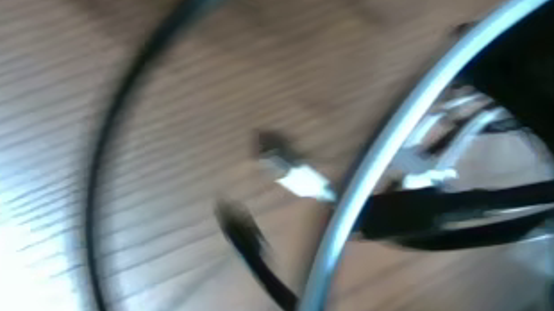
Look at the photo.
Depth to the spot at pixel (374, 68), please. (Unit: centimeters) Somewhere near 27 cm.
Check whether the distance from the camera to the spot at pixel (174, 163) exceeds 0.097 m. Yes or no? Yes.
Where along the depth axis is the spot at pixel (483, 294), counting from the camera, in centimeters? Its depth is about 39 cm.
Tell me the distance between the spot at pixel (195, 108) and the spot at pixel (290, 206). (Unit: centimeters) approx 7 cm
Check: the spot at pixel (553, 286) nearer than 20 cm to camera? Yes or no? No.
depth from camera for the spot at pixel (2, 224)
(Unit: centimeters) I'd say 19 cm.
